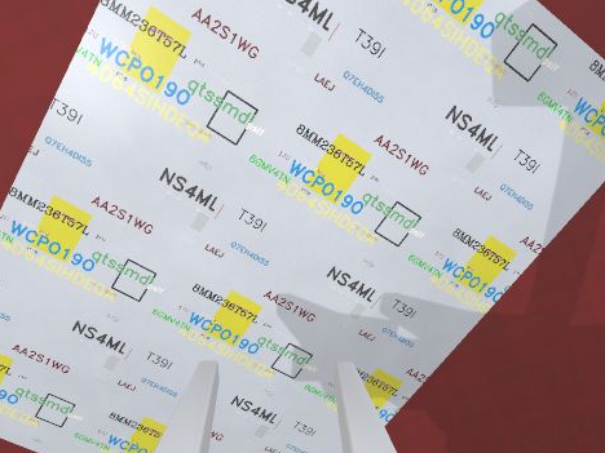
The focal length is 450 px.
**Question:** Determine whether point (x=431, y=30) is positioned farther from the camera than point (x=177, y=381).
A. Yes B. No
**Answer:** B. No

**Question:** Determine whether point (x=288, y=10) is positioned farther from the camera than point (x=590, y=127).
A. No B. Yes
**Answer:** A. No

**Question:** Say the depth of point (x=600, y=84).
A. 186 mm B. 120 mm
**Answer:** A. 186 mm

